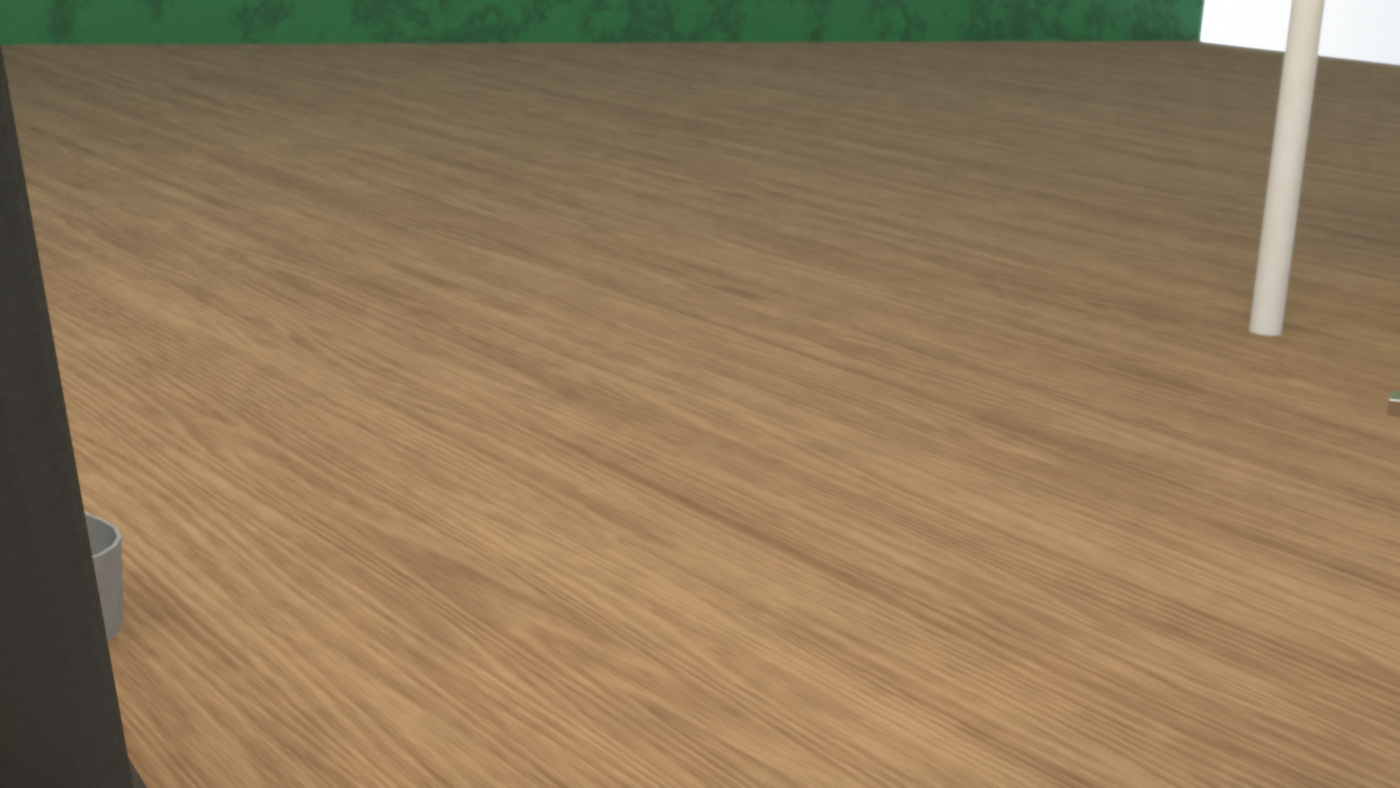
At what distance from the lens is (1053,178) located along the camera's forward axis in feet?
8.640

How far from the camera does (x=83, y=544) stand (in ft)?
1.268

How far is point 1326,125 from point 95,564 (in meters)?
3.013

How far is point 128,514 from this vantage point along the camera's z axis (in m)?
1.092

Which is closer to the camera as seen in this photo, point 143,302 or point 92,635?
point 92,635

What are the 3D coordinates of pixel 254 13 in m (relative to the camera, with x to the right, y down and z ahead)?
(-0.895, -0.764, 3.909)

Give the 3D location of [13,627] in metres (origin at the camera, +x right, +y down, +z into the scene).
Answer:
(-0.130, 0.044, 0.368)

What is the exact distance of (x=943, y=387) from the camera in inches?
58.11

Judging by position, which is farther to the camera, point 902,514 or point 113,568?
point 902,514

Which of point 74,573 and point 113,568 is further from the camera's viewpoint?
point 113,568

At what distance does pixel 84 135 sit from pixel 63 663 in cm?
229.4

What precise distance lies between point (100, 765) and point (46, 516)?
55 millimetres

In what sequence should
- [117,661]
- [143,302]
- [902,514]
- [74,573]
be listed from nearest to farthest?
[74,573]
[117,661]
[902,514]
[143,302]

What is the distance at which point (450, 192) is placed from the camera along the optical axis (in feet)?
7.366

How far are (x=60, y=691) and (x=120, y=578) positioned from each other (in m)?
0.570

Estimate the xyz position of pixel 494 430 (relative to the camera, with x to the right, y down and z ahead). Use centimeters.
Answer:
(-13.7, 2.4, 129.6)

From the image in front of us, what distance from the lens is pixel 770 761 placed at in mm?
827

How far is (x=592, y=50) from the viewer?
4203 mm

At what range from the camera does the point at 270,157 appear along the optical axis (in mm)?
2435

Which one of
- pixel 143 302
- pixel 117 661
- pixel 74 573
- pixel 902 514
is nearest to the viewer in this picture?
pixel 74 573

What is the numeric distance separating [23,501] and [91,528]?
61.5 centimetres

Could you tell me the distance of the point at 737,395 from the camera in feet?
4.658

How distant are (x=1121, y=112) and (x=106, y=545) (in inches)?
112.29
